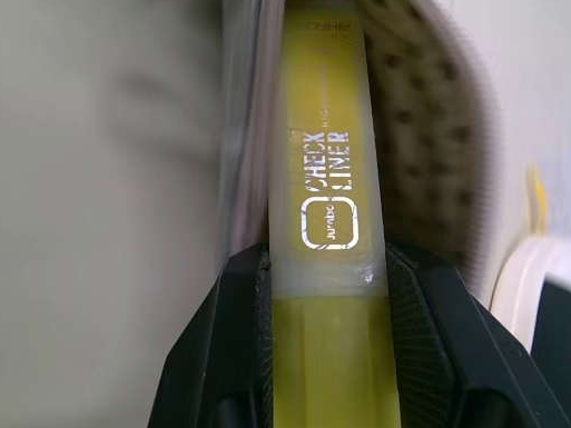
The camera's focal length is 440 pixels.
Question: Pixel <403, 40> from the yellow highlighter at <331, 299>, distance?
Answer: 2.4 in.

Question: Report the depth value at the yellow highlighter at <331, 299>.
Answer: 3.4 in.

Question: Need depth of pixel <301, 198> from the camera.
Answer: 3.7 in.

